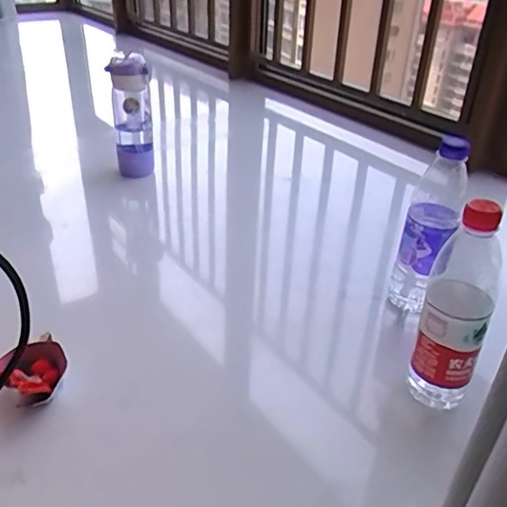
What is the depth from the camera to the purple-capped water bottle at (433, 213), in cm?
63.6
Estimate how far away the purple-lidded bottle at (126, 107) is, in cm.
94.3
